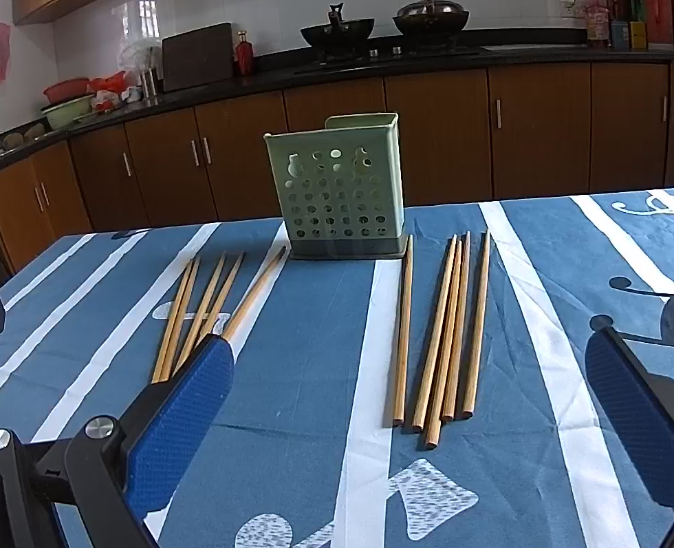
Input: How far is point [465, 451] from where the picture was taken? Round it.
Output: 23 centimeters
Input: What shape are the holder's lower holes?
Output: Small and round
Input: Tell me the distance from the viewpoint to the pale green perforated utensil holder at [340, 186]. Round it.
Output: 41 centimeters
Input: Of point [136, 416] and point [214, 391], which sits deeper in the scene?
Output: Point [214, 391]
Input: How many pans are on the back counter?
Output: There are two pans on the back counter.
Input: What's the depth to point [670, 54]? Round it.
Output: 111 centimeters
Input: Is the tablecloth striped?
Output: Yes, it has white stripes
